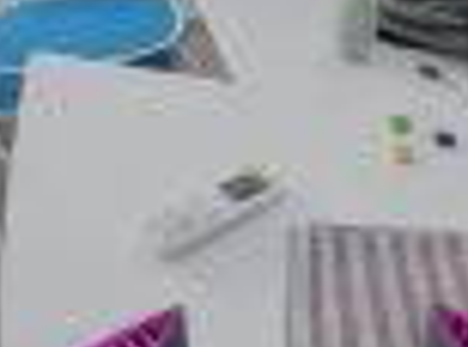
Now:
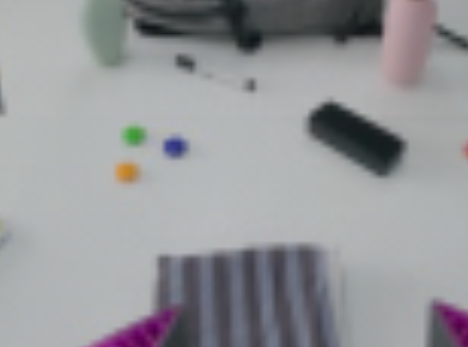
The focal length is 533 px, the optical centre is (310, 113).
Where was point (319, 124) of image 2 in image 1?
out of view
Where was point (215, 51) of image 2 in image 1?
[454, 66]
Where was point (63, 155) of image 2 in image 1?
[326, 130]
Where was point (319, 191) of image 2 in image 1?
out of view
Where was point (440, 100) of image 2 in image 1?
out of view
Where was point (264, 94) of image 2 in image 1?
out of view
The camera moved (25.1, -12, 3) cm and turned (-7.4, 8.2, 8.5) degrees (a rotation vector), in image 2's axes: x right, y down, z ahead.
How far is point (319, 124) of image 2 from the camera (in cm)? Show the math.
In image 1: out of view, so can't triangulate
Depth ≈ 71.2 cm
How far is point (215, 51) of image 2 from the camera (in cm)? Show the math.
In image 1: (454, 66)
Lens distortion: small
With the camera's turn undone = (454, 66) rotated by (7.4, -8.2, -8.5) degrees = (364, -17)
Disparity in x = 364 - 215 = 149 px
Pixels from centre = 364 - 310 = 54 px
Depth = (focal length · move right - pixels from centre · move ahead) / disparity = (533 · 25.1 - 54 · 3) / 149 = (13378.3 - 162) / 149 = 13216.3 / 149 = 88.7 cm
